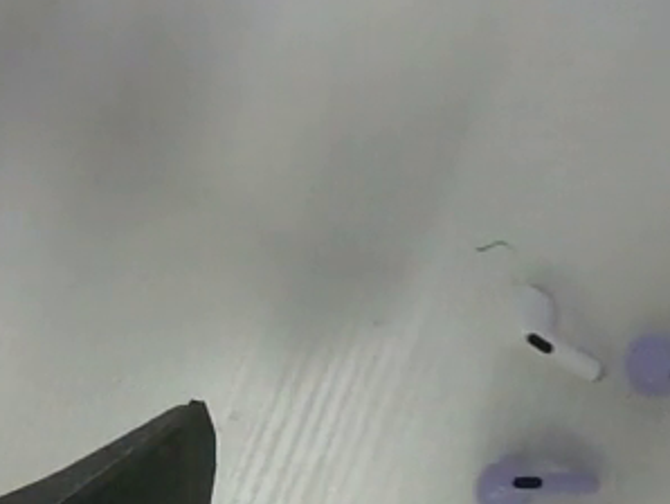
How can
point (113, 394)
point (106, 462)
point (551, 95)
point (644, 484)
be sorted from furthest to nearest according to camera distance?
point (113, 394) → point (551, 95) → point (644, 484) → point (106, 462)

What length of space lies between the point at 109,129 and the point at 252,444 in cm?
10.7

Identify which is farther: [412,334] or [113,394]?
[113,394]

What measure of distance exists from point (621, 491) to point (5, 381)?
0.620 ft

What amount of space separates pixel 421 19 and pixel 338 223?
0.211 ft

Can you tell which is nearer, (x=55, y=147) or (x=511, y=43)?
(x=511, y=43)

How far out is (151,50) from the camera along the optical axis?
0.935ft

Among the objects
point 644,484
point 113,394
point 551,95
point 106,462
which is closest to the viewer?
point 106,462

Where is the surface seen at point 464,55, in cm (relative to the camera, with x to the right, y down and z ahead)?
(3.8, -5.6, 25.5)

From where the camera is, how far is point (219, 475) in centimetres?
26.1

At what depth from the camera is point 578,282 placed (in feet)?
0.778

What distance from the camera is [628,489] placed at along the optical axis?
22.6 centimetres

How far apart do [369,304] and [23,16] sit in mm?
146

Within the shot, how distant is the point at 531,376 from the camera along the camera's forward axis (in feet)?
0.780

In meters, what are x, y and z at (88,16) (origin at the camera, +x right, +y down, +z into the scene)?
(-0.075, -0.072, 0.293)

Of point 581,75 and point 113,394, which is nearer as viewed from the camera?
point 581,75

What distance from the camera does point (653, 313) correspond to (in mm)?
230

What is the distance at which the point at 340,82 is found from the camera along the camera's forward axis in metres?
0.265

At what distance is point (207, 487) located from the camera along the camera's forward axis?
0.489 ft

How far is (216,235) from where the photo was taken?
10.67 inches

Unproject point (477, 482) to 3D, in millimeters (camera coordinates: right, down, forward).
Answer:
(39, 64, 236)

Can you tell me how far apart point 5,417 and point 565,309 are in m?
0.174

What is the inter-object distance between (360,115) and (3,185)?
11.6 cm
